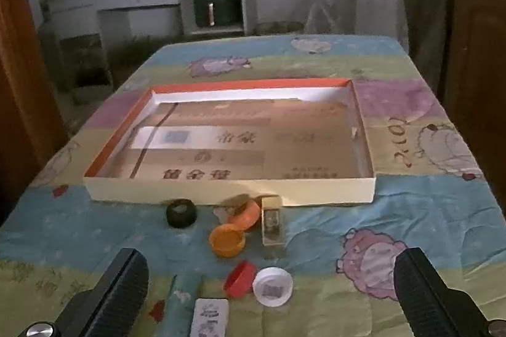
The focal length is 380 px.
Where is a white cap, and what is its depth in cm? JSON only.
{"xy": [273, 285], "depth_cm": 27.9}
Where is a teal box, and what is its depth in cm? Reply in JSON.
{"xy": [175, 319], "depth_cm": 25.3}
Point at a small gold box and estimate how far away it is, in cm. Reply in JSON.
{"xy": [272, 227], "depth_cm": 32.0}
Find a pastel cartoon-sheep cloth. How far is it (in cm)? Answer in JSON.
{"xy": [404, 222], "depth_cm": 33.2}
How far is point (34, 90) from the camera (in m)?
0.430
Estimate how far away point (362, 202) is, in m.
0.354
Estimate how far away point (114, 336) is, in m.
0.085
